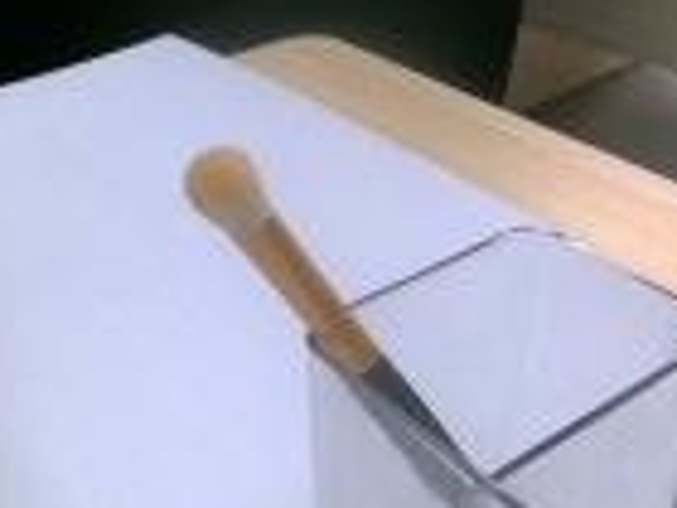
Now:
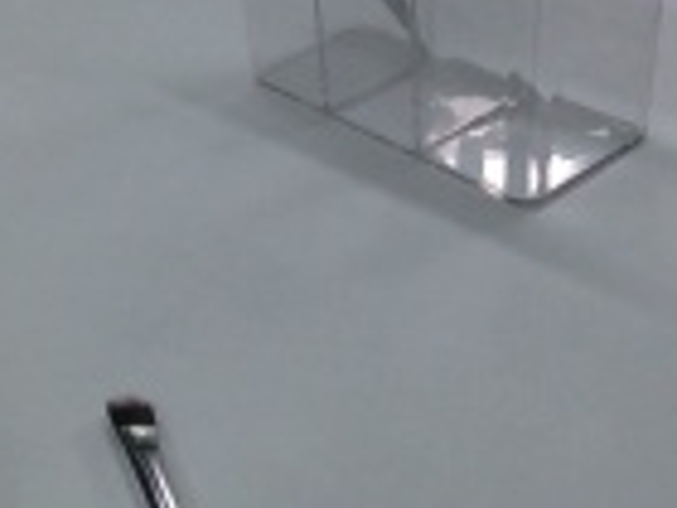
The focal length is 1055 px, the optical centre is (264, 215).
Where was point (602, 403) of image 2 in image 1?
out of view
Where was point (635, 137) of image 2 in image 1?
out of view
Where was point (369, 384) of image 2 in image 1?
out of view
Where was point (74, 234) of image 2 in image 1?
out of view
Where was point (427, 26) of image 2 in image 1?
out of view
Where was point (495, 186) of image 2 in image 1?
out of view
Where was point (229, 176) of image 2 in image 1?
out of view
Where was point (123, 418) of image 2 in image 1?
out of view
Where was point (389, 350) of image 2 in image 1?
out of view
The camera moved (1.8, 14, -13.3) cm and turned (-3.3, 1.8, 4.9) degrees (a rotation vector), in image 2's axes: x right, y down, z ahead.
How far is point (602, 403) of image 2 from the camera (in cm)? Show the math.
Same point in image 1: out of view, so can't triangulate
Depth by eye ≈ 22.8 cm
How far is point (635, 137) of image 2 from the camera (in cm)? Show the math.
Same point in image 1: out of view, so can't triangulate
Depth by eye ≈ 31.0 cm
